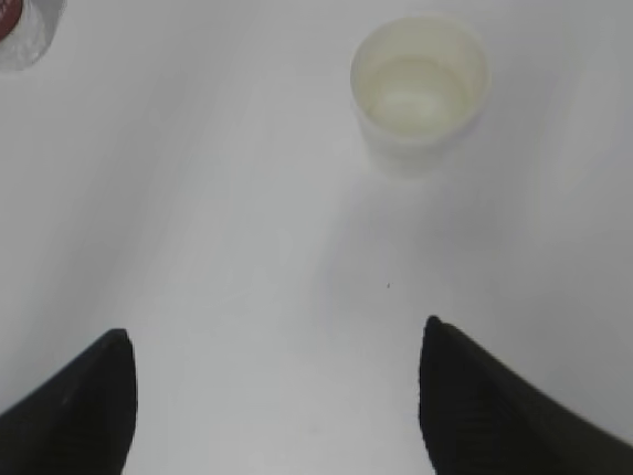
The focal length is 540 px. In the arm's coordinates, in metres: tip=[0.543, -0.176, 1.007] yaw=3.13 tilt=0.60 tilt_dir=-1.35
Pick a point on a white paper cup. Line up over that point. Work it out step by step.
White paper cup: at (420, 74)
Where the gripper would land: (327, 340)
Error right in the picture ≈ 0.061 m
Error up in the picture ≈ 0.158 m
Picture right, in the arm's axes = (cos(yaw), sin(yaw)) = (cos(3.13), sin(3.13)) = (-1.000, 0.012)
Picture up, in the arm's axes = (-sin(yaw), cos(yaw)) = (-0.012, -1.000)
Move = error right × picture right + error up × picture up = 0.061 × (-1.000, 0.012) + 0.158 × (-0.012, -1.000) = (-0.063, -0.157) m
Goal = tip + move = (0.543, -0.176) + (-0.063, -0.157) = (0.480, -0.333) m
Length of the move = √((-0.063)² + (-0.157)²) = 0.169 m
Lined up to begin with (within 0.02 m)? 0.169 ≥ 0.02, so no
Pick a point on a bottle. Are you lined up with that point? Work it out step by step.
Bottle: at (0, 33)
Where the gripper would land: (327, 340)
Error right in the picture ≈ -0.231 m
Error up in the picture ≈ 0.220 m
Picture right, in the arm's axes = (cos(yaw), sin(yaw)) = (cos(3.13), sin(3.13)) = (-1.000, 0.012)
Picture up, in the arm's axes = (-sin(yaw), cos(yaw)) = (-0.012, -1.000)
Move = error right × picture right + error up × picture up = -0.231 × (-1.000, 0.012) + 0.220 × (-0.012, -1.000) = (0.228, -0.223) m
Goal = tip + move = (0.543, -0.176) + (0.228, -0.223) = (0.771, -0.399) m
Length of the move = √(0.228² + (-0.223)²) = 0.319 m
Lined up (within 0.02 m)? 0.319 ≥ 0.02, so no
